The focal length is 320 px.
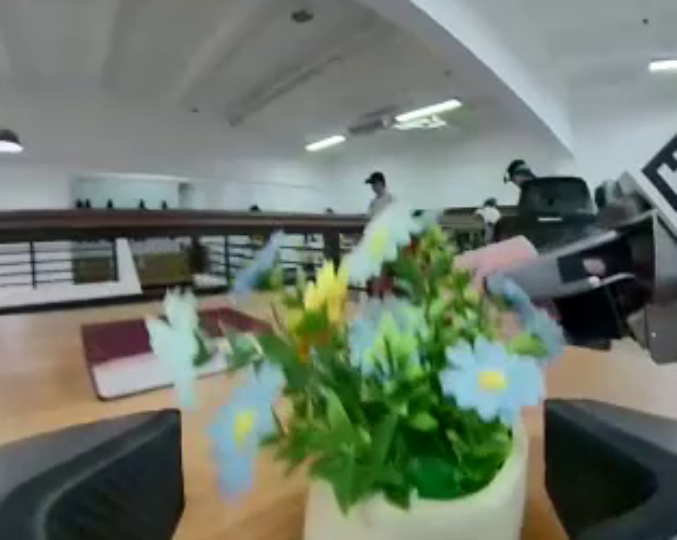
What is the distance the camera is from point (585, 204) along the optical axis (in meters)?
1.077

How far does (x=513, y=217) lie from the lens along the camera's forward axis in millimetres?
1260

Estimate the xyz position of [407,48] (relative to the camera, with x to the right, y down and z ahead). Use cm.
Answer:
(84.5, -283.9, 358.7)

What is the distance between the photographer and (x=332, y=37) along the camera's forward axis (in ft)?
12.057

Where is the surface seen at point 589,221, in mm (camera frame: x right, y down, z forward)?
(946, -177, 1022)

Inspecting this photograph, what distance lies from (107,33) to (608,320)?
212.99 inches

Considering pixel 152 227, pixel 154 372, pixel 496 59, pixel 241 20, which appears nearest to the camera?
pixel 154 372

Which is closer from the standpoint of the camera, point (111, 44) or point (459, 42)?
point (459, 42)

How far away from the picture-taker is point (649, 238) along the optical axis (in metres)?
0.150

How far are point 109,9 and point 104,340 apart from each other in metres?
4.647

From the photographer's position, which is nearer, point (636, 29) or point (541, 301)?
point (541, 301)

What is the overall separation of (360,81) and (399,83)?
606 mm

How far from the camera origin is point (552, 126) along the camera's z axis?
120.04 inches

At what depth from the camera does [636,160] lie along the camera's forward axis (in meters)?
3.334

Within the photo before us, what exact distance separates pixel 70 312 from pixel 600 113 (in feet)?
18.975

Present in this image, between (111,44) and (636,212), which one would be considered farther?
(111,44)

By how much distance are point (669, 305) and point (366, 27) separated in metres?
4.358

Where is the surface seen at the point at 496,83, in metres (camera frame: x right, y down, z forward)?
(1.196, -1.441, 2.106)

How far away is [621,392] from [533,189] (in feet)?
3.837

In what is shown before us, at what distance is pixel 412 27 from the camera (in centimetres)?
152.6

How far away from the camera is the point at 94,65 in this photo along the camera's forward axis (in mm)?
3889

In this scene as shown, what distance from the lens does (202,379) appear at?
357 mm

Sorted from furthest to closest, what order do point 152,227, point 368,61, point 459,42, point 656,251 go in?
1. point 368,61
2. point 459,42
3. point 152,227
4. point 656,251
